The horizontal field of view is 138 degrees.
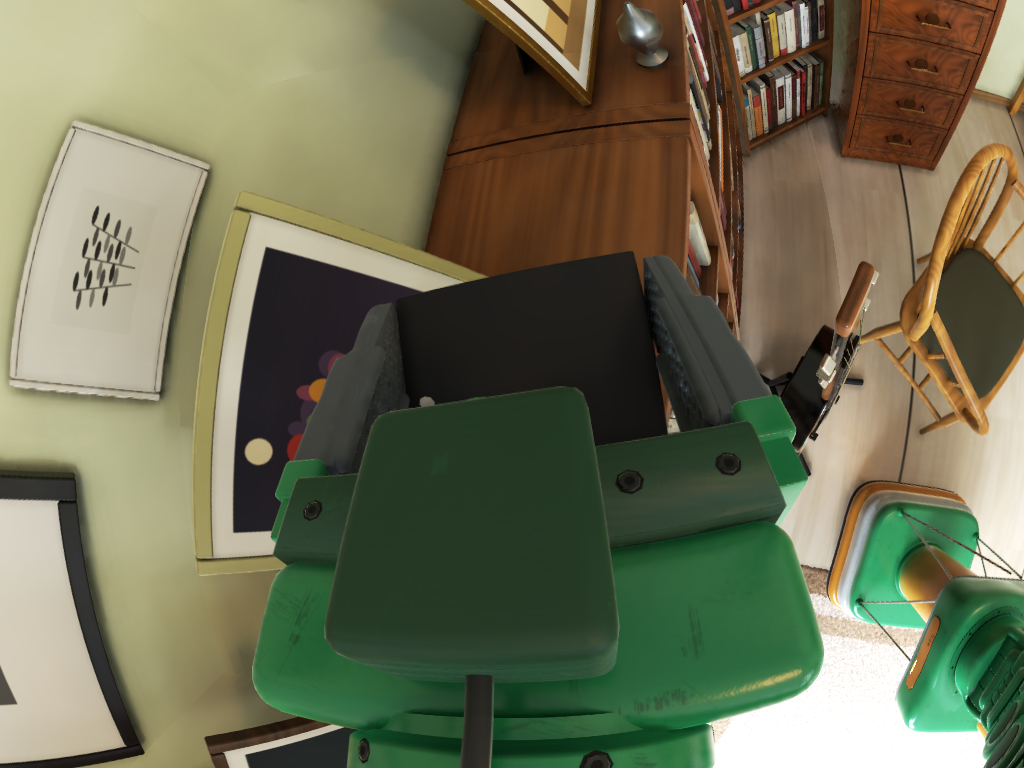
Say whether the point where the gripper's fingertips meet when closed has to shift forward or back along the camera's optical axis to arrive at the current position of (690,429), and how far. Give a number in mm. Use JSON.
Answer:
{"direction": "back", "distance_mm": 45}

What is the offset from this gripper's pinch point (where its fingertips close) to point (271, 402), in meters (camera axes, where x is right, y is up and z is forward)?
(-0.149, -0.039, 0.072)

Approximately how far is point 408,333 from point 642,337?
8.4cm

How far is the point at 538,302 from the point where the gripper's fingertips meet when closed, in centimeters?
1.2

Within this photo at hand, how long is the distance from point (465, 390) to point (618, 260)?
0.231 ft

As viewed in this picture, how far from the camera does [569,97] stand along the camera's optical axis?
389 mm

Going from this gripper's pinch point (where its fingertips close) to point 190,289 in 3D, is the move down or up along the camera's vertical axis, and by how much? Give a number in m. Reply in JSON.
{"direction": "up", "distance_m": 0.047}

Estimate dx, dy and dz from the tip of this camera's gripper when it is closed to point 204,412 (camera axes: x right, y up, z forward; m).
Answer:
(-0.176, -0.044, 0.039)

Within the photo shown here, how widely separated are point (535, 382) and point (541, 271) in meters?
0.04

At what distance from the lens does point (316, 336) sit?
0.807 feet

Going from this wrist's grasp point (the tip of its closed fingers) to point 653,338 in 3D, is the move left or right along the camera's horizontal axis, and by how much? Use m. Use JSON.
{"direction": "right", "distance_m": 0.048}

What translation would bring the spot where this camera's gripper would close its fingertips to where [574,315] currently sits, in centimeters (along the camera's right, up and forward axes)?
(1.8, -0.5, -1.3)

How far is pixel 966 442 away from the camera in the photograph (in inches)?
33.98

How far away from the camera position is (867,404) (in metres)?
1.11

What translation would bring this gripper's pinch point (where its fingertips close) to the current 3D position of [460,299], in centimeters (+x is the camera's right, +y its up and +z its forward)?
(-2.2, 0.2, -0.6)

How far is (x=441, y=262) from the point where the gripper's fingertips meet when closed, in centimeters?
17.7

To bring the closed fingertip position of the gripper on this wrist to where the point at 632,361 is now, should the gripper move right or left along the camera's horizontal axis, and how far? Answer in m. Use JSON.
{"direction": "right", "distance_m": 0.037}

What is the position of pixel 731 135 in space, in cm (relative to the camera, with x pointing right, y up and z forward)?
(65.9, 74.6, 100.2)

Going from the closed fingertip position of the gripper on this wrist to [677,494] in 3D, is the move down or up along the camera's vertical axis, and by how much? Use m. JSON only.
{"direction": "down", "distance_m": 0.046}

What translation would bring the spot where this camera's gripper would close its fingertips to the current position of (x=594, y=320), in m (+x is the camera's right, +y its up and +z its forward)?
(0.025, -0.006, -0.015)
